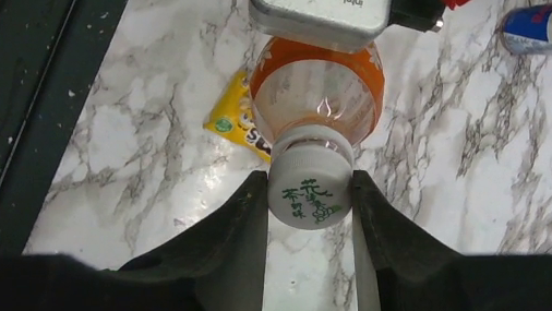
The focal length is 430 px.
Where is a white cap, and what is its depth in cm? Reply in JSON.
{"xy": [310, 176], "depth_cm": 13.4}
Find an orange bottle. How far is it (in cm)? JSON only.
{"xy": [315, 95], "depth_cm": 16.1}
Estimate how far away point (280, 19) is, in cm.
12.4
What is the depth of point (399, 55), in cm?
44.0
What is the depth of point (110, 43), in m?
0.35
